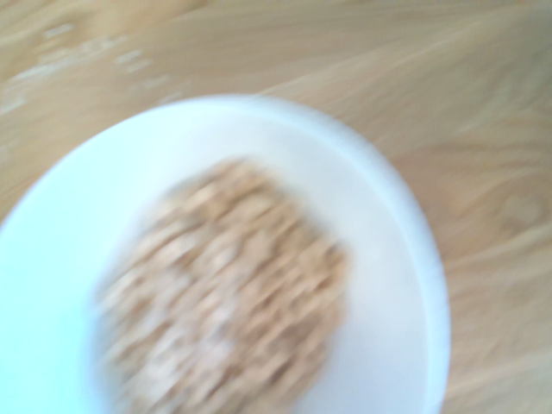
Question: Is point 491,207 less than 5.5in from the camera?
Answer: no

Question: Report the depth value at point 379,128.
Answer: about 23cm

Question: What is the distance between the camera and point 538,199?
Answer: about 22cm

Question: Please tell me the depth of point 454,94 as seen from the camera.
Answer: about 23cm

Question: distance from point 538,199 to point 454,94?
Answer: about 6cm

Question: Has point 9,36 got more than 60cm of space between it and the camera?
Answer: no

